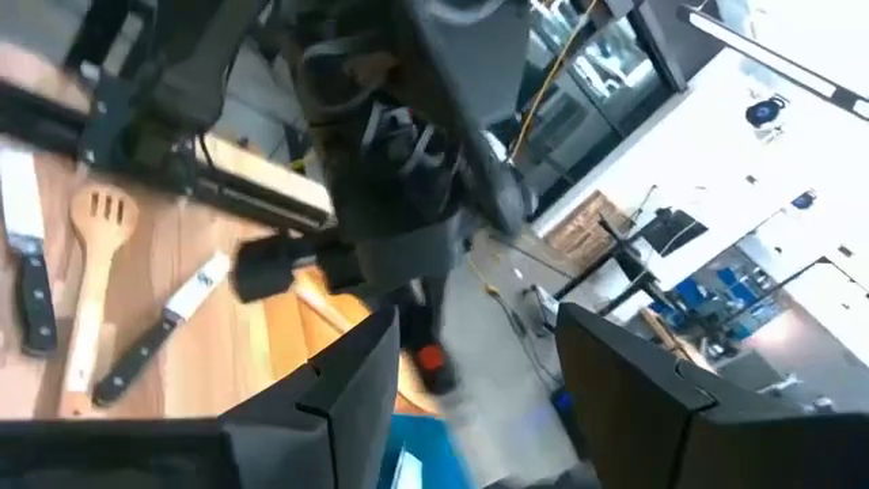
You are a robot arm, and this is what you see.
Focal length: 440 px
<question>lateral offset of the pale wooden handle at [83, 352] from the gripper fingers (centimetres)?</question>
<answer>Left: 31.4 cm</answer>
<question>find the forward offset of the black handle at [34, 290] from the fingertips along the gripper's axis
Report lengths in centimetres.</question>
<answer>23.1 cm</answer>
<question>how far do I still have to push forward to be even with the pale wooden handle at [83, 352]
Report lengths in centimetres.</question>
<answer>21.2 cm</answer>
<question>left/right distance from the fingertips to the black handle at [34, 290]
Report lengths in centimetres.</question>
<answer>Left: 35.6 cm</answer>
